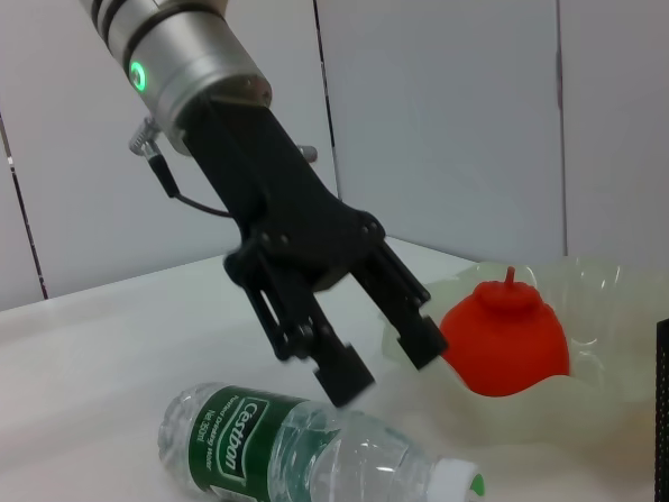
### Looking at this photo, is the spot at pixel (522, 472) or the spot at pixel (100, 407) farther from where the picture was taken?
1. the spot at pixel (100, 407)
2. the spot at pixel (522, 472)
1. the spot at pixel (100, 407)

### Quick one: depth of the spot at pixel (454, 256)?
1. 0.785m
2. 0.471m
1. 0.785m

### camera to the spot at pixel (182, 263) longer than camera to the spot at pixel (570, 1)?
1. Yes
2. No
1. Yes

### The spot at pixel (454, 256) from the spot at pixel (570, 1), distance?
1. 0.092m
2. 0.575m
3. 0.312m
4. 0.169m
3. 0.312m

